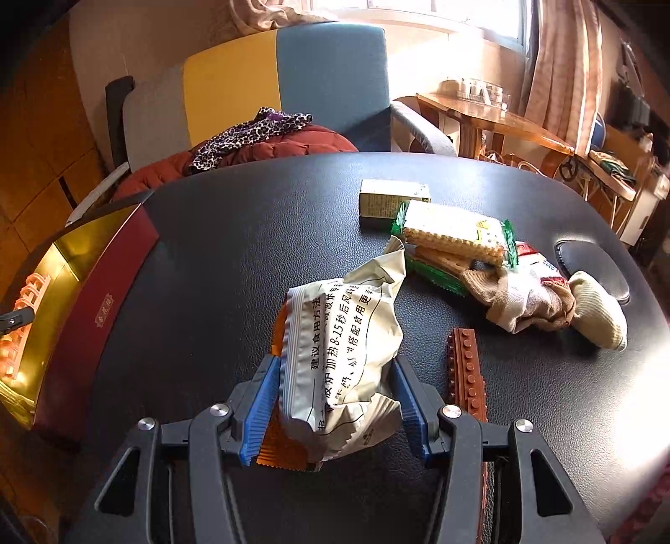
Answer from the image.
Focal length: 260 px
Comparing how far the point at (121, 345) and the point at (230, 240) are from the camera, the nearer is the point at (121, 345).
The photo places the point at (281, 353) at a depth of 12.1 cm.
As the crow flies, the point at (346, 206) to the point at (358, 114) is 69.5 cm.
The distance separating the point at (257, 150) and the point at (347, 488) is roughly 60.4 cm.
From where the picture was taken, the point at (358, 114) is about 72.8 cm away.
